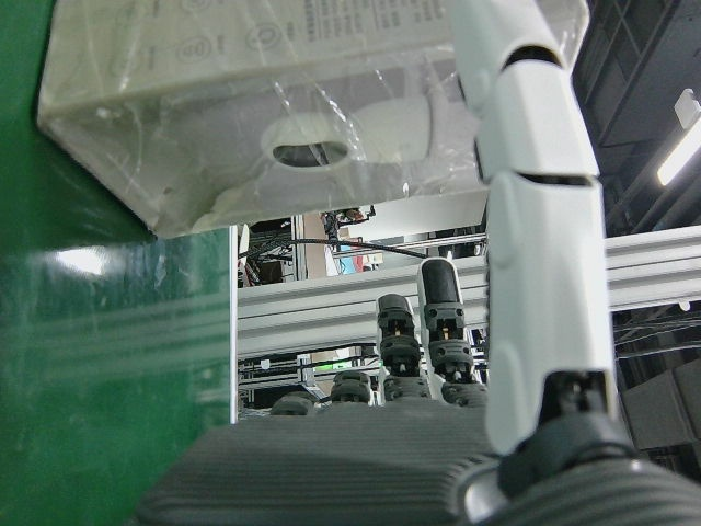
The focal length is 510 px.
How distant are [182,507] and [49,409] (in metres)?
0.07

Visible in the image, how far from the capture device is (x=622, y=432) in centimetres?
6.7

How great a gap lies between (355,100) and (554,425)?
114mm

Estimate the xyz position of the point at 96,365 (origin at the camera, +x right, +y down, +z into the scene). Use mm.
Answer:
(-78, 30, 155)

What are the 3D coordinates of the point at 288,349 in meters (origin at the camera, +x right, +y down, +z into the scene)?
(-0.059, 0.076, 0.470)

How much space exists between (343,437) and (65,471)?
0.291 ft

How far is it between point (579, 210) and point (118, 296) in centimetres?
15.3

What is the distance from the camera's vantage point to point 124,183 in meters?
0.18

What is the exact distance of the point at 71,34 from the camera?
0.15m

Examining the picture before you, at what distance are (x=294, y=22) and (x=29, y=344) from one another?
0.11 meters

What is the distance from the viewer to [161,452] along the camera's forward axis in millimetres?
199

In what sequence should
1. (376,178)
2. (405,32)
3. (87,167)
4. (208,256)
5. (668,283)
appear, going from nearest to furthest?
1. (405,32)
2. (87,167)
3. (376,178)
4. (208,256)
5. (668,283)

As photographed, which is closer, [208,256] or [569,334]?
[569,334]

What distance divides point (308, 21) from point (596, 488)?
0.14m

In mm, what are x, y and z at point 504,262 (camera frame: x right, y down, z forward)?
(22, -1, 75)

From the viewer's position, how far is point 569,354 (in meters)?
0.07

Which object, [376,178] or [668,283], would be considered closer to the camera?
[376,178]

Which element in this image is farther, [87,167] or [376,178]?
[376,178]

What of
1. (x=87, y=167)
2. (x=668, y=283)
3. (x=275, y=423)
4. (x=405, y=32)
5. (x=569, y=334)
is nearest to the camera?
(x=569, y=334)

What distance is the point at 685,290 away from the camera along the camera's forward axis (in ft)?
1.47

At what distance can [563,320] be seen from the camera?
0.225 feet

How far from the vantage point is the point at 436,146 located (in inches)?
6.79

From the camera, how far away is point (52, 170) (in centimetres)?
14.4
